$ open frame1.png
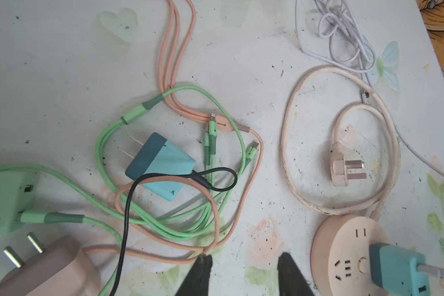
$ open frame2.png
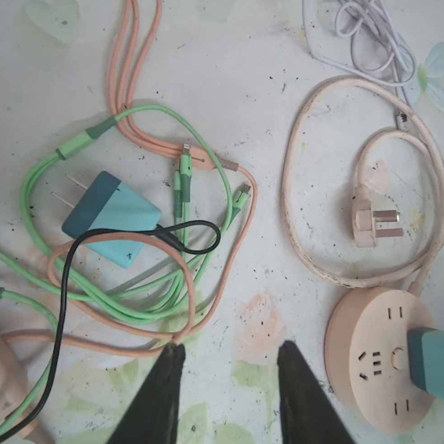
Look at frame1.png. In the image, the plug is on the right.
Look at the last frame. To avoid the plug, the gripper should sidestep left.
